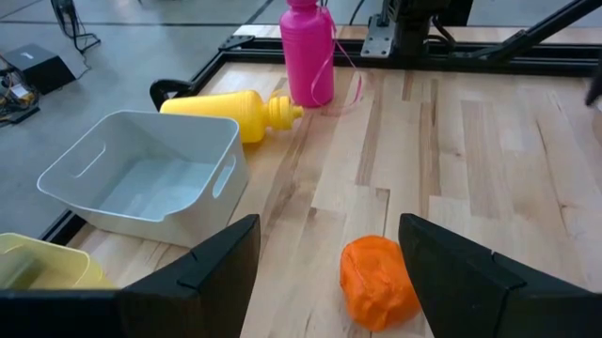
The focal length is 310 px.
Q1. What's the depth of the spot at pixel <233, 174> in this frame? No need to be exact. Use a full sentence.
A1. The z-distance from the camera to the spot at pixel <233, 174> is 0.35 m.

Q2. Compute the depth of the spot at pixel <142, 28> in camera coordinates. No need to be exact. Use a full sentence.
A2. The range from the camera to the spot at pixel <142, 28> is 3.25 m.

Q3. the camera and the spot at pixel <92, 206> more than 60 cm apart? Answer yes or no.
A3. no

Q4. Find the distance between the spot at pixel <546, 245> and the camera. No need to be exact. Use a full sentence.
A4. The spot at pixel <546, 245> sits 0.30 m from the camera.

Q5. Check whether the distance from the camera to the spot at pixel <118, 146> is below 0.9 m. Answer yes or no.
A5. yes

